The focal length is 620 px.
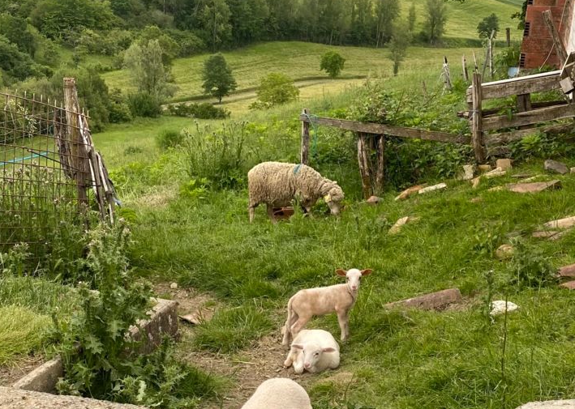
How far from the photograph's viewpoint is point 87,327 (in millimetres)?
4705

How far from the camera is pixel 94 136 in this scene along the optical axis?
41004mm

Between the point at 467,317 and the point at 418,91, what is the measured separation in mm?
15288

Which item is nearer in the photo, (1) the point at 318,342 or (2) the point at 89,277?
(1) the point at 318,342

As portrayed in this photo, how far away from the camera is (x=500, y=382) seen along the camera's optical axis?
4295 millimetres

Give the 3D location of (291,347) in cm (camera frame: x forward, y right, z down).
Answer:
(579, 4, 134)

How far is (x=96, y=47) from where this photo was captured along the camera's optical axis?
3092 inches

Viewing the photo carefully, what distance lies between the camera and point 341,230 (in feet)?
29.8

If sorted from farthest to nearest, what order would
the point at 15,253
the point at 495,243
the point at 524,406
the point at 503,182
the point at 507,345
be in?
the point at 503,182 > the point at 495,243 > the point at 15,253 > the point at 507,345 > the point at 524,406

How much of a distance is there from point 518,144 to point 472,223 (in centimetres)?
302

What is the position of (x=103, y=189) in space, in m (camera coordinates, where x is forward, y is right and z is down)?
(8.47, -2.54, -0.20)

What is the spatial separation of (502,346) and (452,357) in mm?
400

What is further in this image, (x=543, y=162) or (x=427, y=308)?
(x=543, y=162)

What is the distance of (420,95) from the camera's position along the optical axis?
17.6 meters

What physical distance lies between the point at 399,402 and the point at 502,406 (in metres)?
0.82

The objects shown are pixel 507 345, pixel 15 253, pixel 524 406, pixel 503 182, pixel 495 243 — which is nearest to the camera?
pixel 524 406

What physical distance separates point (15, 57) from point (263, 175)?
212 feet

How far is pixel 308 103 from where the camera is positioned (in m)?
23.1

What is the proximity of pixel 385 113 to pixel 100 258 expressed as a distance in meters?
7.63

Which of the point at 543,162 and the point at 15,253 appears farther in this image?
the point at 543,162

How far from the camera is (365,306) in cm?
664

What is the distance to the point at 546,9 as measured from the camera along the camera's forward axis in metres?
17.6

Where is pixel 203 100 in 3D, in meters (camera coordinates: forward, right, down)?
(59.63, -8.17, -10.06)
